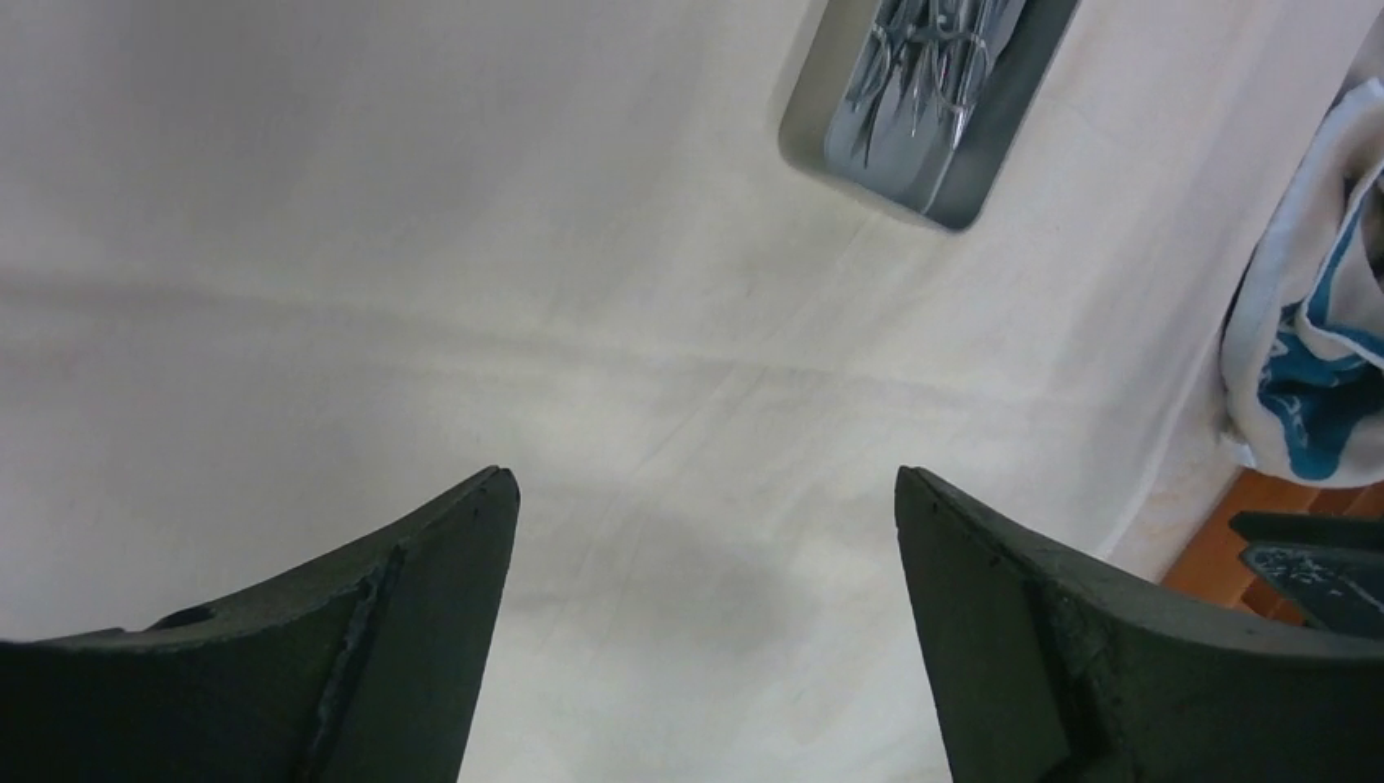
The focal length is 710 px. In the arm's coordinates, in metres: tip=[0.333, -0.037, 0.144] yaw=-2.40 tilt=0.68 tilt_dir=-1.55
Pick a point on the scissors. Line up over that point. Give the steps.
Scissors: pixel (924, 41)
Going straight down, the gripper lands at: (537, 330)
Offset right in the picture ~ 0.150 m
Offset up in the picture ~ 0.099 m
Picture right, in the arm's axes = (cos(yaw), sin(yaw)) = (cos(-2.40), sin(-2.40)) = (-0.737, -0.675)
Picture up, in the arm's axes = (-sin(yaw), cos(yaw)) = (0.675, -0.737)
Move = offset right * picture right + offset up * picture up = 0.150 * (-0.737, -0.675) + 0.099 * (0.675, -0.737) = (-0.044, -0.174) m
Goal = tip + move = (0.333, -0.037) + (-0.044, -0.174) = (0.289, -0.211) m
Length of the move = sqrt((-0.044)**2 + (-0.174)**2) = 0.179 m
Lined up before the move (within 0.02 m)? 0.179 >= 0.02, so no
